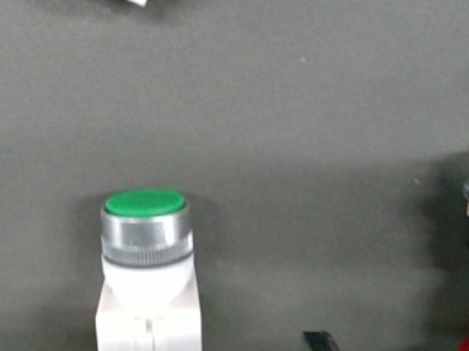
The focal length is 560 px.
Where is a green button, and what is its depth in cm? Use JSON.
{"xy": [148, 202], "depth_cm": 17.4}
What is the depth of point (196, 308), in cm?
16.5
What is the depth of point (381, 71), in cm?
18.0
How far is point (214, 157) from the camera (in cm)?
18.5
